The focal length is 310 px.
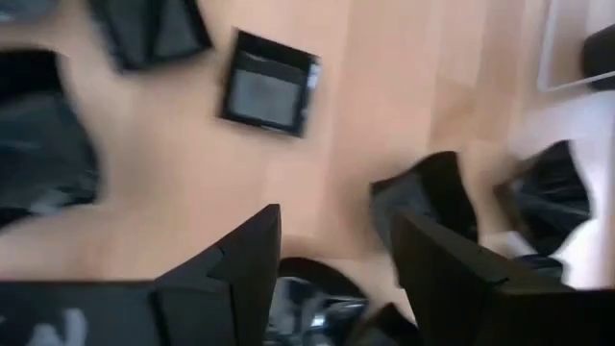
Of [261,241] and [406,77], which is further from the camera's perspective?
[406,77]

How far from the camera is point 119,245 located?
0.194 meters

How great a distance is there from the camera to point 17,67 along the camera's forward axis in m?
0.161

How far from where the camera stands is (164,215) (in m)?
0.203

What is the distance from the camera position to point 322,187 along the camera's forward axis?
0.240 m

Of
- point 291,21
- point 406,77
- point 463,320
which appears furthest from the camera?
point 406,77

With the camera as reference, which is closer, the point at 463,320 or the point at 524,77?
the point at 463,320

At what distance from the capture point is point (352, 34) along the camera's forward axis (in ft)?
0.817

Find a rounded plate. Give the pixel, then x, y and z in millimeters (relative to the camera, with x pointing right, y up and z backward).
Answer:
[312,289], at (4, -80, -213)

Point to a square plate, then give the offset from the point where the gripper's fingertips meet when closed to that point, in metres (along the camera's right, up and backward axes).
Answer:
[270, 81], offset (-0.036, 0.081, -0.103)

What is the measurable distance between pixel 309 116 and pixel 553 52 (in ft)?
0.942

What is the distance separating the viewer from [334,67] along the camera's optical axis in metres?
0.244

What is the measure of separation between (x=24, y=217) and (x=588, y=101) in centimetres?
50.6

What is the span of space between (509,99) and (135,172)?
336 millimetres

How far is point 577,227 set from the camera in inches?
10.95

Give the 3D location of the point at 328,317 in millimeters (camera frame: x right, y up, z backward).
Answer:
(14, -102, -218)

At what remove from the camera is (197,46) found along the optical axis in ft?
0.655

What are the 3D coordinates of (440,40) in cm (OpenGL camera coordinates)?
(11.9, 11.8, -27.8)

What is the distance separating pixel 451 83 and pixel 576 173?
0.145 metres
